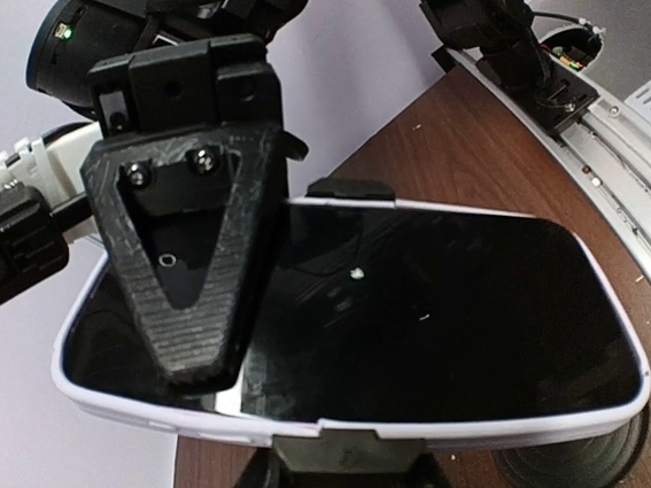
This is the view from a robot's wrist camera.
the spot at pixel (638, 376) z-depth: 7.2 centimetres
the spot at pixel (558, 382) z-depth: 7.4 centimetres
the spot at pixel (518, 201) z-depth: 32.2 centimetres
the spot at pixel (419, 22) z-depth: 51.7 centimetres
